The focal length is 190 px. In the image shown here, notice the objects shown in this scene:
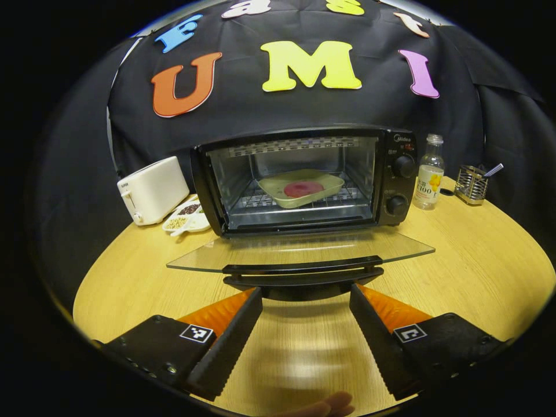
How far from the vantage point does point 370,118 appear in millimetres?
483

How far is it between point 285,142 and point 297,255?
18.4cm

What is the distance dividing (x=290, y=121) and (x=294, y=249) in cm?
44.6

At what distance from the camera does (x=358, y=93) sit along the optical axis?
44.9 cm

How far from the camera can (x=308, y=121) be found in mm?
513

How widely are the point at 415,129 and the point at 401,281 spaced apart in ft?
2.057

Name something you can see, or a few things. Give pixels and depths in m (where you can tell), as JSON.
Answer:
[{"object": "counter", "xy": [478, 278]}, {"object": "black bar handle", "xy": [304, 269], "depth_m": 0.133}, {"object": "wire mesh holder", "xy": [471, 185]}, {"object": "oven", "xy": [310, 179], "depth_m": 0.363}, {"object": "wire rack", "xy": [264, 201]}]

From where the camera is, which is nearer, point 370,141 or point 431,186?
point 370,141

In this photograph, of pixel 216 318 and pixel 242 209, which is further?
pixel 242 209

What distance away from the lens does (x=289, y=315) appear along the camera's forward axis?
17.7 centimetres

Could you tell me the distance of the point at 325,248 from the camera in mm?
274

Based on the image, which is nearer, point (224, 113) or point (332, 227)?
point (332, 227)

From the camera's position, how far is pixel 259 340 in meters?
0.150

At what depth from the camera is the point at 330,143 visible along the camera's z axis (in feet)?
0.738

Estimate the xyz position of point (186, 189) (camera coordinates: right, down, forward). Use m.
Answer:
(-0.312, -0.074, 0.572)

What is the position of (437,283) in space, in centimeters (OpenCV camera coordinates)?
(20.2, 11.3, 15.4)

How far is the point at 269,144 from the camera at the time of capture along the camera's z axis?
228mm

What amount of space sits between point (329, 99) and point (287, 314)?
0.623m
